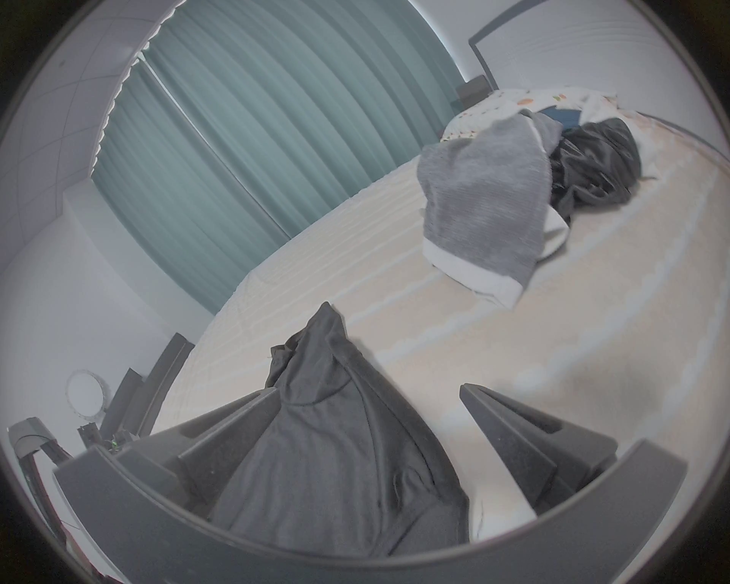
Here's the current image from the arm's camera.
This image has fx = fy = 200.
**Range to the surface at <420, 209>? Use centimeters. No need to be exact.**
31

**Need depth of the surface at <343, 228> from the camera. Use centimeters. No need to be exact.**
61

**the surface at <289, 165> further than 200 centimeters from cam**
No

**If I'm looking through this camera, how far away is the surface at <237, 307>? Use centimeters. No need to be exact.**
78

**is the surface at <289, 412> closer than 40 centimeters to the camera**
Yes

